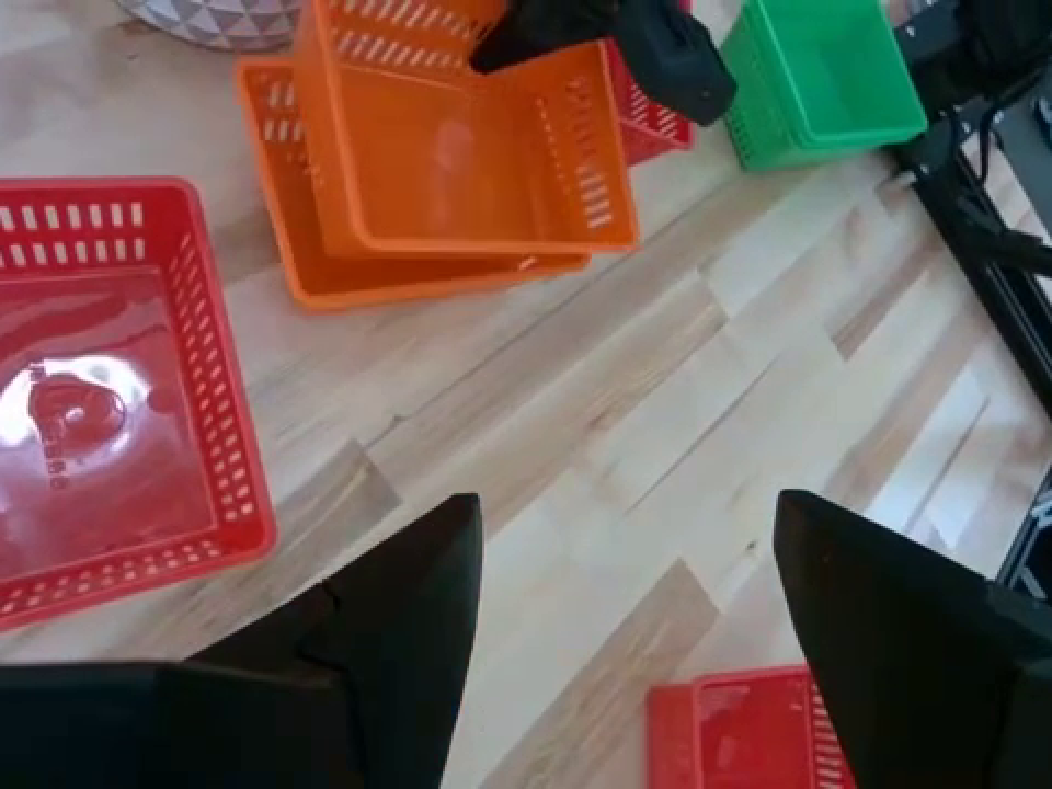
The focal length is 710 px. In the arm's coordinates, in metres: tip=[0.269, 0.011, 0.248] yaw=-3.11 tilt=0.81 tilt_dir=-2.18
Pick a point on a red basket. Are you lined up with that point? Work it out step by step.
Red basket: pixel (62, 492)
Where the gripper would land if lowered vertically: (284, 574)
Gap right in the image ~ -0.089 m
Gap up in the image ~ 0.030 m
Image right, in the arm's axes = (cos(yaw), sin(yaw)) = (cos(-3.11), sin(-3.11)) = (-1.000, -0.032)
Image up, in the arm's axes = (-sin(yaw), cos(yaw)) = (0.032, -1.000)
Move = gap right * image right + gap up * image up = -0.089 * (-1.000, -0.032) + 0.030 * (0.032, -1.000) = (0.090, -0.027) m
Goal = tip + move = (0.269, 0.011) + (0.090, -0.027) = (0.359, -0.016) m
Distance to move = sqrt(0.090**2 + (-0.027)**2) = 0.094 m
Lined up (within 0.02 m)? 0.094 >= 0.02, so no
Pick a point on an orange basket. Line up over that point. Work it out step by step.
Orange basket: pixel (472, 163)
Where the gripper would land if lowered vertically: (284, 574)
Gap right in the image ~ 0.071 m
Gap up in the image ~ 0.222 m
Image right, in the arm's axes = (cos(yaw), sin(yaw)) = (cos(-3.11), sin(-3.11)) = (-1.000, -0.032)
Image up, in the arm's axes = (-sin(yaw), cos(yaw)) = (0.032, -1.000)
Move = gap right * image right + gap up * image up = 0.071 * (-1.000, -0.032) + 0.222 * (0.032, -1.000) = (-0.064, -0.224) m
Goal = tip + move = (0.269, 0.011) + (-0.064, -0.224) = (0.205, -0.213) m
Distance to move = sqrt((-0.064)**2 + (-0.224)**2) = 0.233 m
Already lined up (within 0.02 m)? 0.233 >= 0.02, so no
